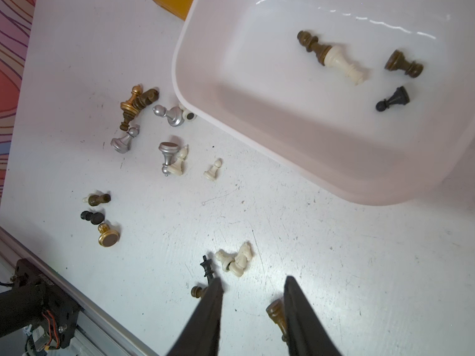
I need the approach-axis distance from the fingertips to the black pawn at 400,98.
Answer: 13 cm
L/R offset to the black pawn at 400,98 from the tips?
Answer: right by 13 cm
